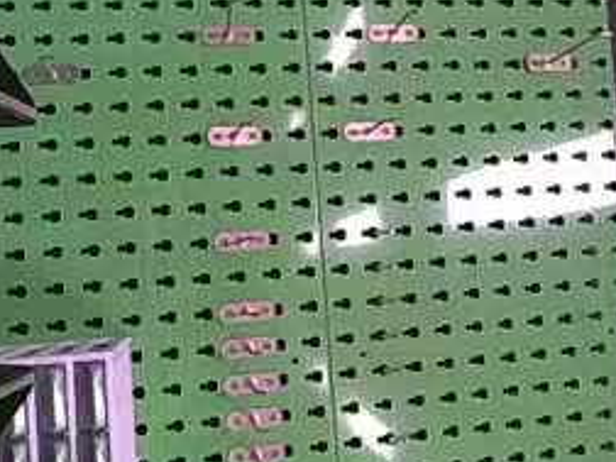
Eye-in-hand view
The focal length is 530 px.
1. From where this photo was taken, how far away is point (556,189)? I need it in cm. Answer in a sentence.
The depth is 87.2 cm.
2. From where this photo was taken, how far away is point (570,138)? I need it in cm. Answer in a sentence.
The depth is 86.5 cm.
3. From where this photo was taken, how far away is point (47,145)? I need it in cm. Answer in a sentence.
The depth is 70.5 cm.
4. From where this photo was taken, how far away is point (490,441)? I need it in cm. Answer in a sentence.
The depth is 79.8 cm.
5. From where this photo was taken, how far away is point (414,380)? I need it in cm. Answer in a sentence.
The depth is 78.1 cm.
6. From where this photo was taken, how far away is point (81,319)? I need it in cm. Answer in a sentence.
The depth is 68.7 cm.
